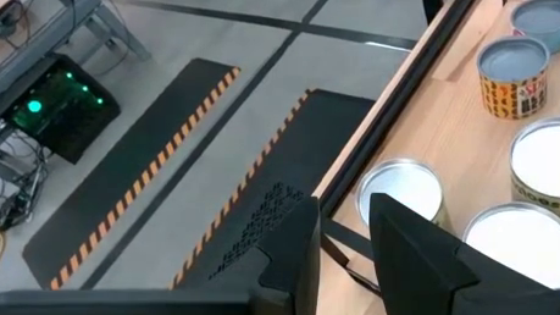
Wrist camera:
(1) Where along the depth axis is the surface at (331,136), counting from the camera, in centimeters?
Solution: 165.4 centimeters
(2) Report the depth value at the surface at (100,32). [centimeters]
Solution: 288.1 centimeters
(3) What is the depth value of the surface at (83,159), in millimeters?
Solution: 2506 millimeters
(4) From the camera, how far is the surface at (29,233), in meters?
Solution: 2.309 meters
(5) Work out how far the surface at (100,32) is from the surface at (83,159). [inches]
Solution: 38.9 inches
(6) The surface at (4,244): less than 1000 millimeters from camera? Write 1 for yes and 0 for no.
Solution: 0
